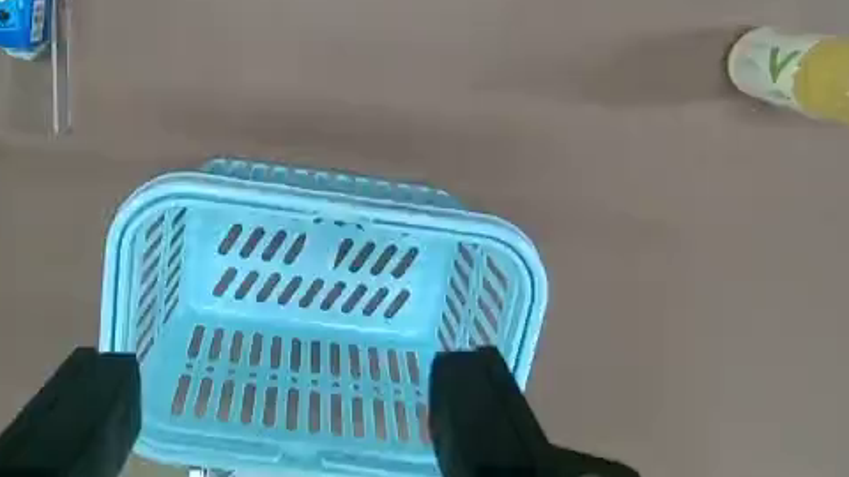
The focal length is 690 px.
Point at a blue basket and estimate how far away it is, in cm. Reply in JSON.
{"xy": [285, 302], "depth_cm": 69.0}
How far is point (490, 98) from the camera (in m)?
0.641
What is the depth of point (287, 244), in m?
0.674
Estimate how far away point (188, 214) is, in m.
0.647
